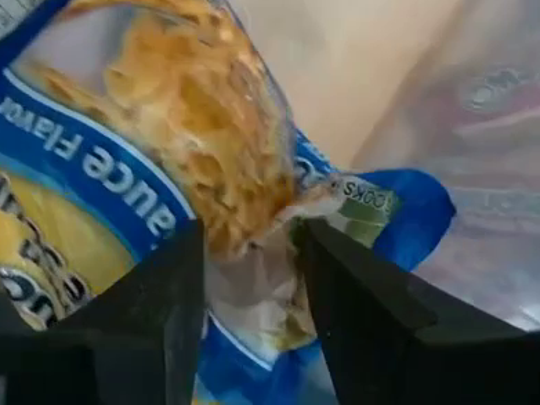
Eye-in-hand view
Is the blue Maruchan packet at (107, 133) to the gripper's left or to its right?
left
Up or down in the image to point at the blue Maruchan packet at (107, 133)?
up
